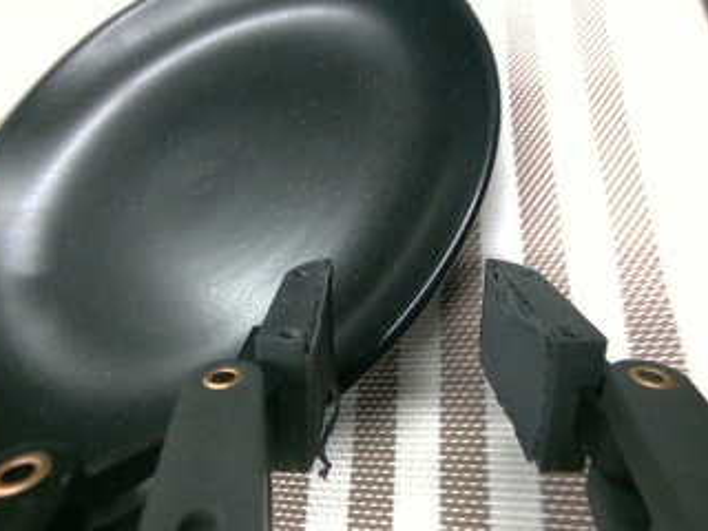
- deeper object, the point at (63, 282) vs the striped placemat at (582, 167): point at (63, 282)
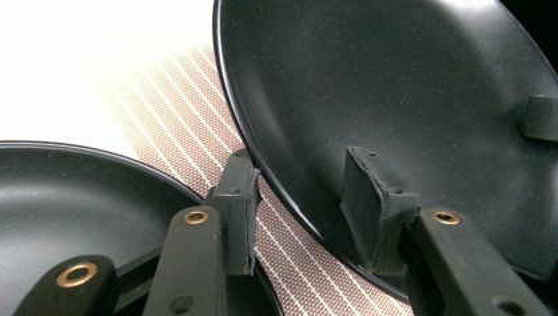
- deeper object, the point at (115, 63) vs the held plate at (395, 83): point at (115, 63)
